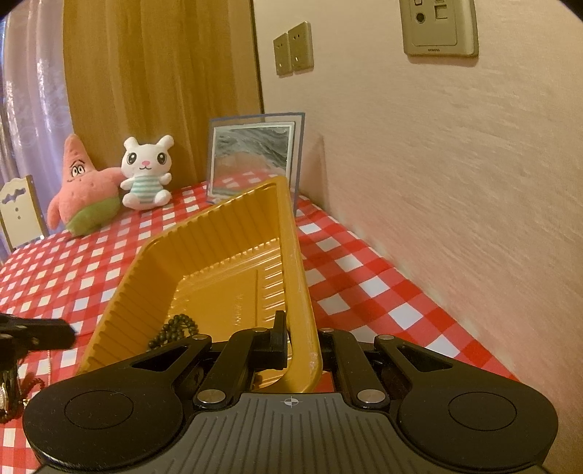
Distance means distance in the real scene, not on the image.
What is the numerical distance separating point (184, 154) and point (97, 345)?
1.859ft

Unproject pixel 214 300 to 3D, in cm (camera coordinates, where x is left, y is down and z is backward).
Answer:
(7.4, 4.7, -25.4)

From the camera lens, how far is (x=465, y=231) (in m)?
0.20

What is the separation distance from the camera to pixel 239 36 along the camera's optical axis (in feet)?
1.68

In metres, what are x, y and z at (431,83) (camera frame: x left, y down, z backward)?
(-0.125, -0.149, -0.183)

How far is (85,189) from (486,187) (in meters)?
0.67

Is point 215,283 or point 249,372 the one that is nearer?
point 249,372

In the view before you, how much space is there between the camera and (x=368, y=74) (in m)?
0.26

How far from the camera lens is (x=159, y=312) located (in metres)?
0.26

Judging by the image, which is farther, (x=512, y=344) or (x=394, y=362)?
(x=512, y=344)

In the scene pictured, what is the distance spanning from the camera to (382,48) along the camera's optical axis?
217 mm

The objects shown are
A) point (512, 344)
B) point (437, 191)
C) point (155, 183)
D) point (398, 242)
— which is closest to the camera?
point (512, 344)

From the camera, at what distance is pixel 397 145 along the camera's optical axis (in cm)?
26.0

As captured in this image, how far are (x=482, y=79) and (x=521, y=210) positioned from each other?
0.337 ft

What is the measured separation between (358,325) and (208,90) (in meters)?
0.62

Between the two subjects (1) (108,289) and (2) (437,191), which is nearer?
(2) (437,191)

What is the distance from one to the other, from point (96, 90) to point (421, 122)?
0.69 meters

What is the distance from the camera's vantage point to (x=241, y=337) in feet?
0.30

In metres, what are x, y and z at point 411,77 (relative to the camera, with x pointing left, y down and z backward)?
(-0.116, -0.166, -0.201)

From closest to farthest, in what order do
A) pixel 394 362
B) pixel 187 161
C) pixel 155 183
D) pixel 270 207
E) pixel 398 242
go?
pixel 394 362, pixel 270 207, pixel 398 242, pixel 155 183, pixel 187 161

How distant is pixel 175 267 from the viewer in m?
0.30

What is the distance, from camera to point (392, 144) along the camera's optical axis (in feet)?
0.87

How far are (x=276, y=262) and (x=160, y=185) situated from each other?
43.2cm
